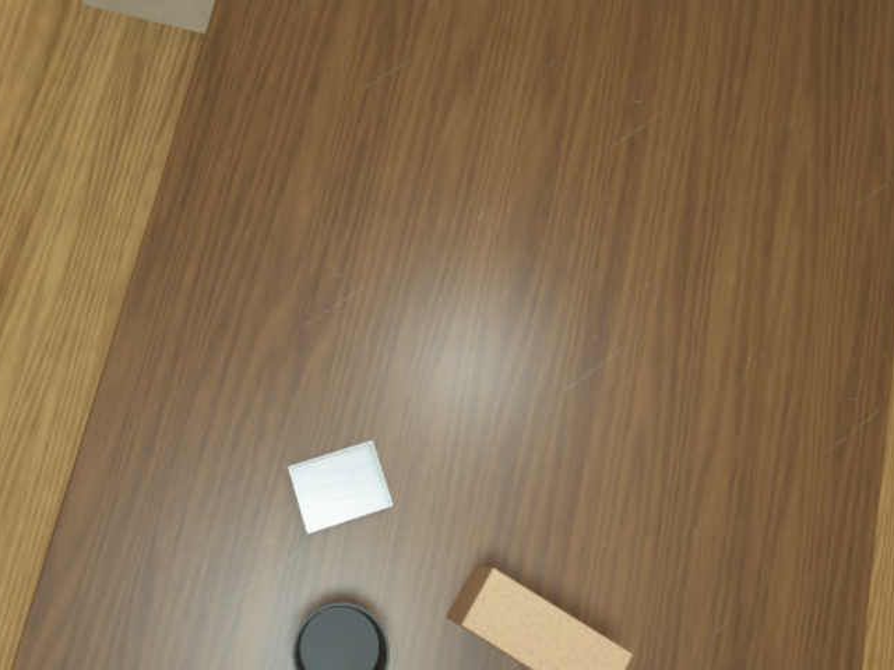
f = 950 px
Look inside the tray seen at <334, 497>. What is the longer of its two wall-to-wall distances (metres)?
0.084 m
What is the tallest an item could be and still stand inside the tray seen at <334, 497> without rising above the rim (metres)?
0.011 m
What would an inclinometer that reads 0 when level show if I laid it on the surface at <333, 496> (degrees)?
0°
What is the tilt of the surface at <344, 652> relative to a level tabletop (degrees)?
0°
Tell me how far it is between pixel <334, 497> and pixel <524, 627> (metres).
0.229 m
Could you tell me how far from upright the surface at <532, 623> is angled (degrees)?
90°
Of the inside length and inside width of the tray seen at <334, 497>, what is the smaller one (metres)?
0.064 m
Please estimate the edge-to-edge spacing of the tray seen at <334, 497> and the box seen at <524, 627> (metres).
0.101 m
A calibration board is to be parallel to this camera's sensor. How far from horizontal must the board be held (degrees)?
15°
